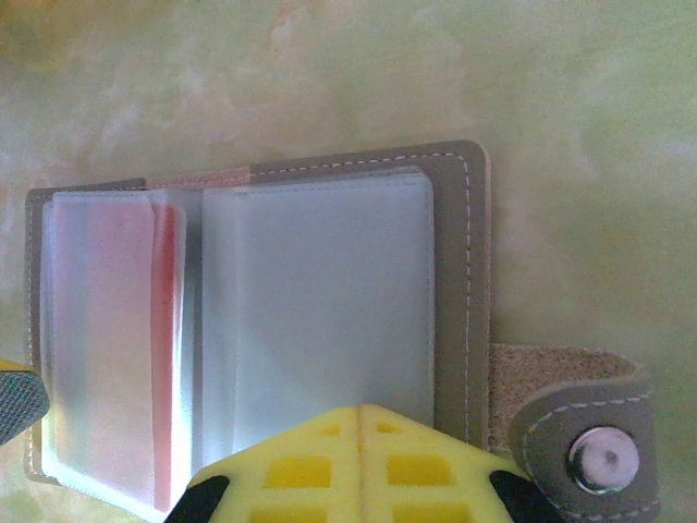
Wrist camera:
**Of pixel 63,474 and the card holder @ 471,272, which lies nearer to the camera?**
card holder @ 471,272

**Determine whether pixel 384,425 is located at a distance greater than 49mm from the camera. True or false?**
True.

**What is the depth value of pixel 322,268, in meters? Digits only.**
0.10

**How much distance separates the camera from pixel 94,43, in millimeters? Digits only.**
144

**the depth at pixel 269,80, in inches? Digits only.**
4

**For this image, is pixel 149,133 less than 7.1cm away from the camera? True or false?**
False.

